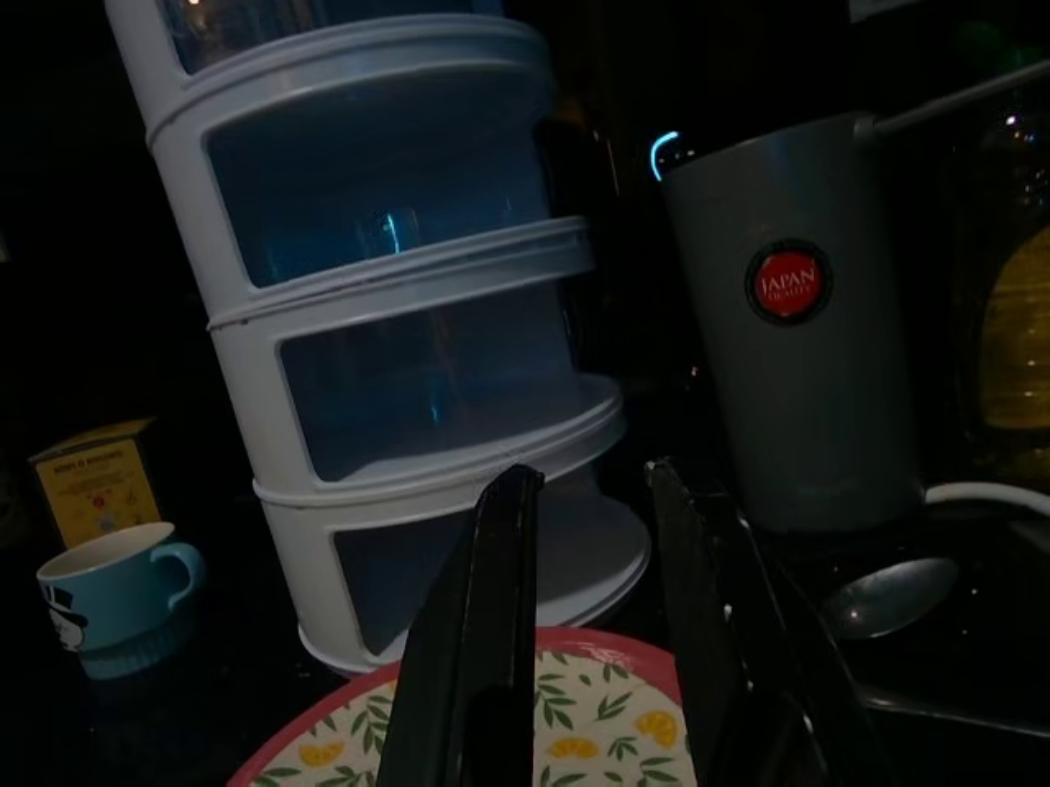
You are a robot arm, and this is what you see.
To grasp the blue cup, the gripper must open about 101 mm.
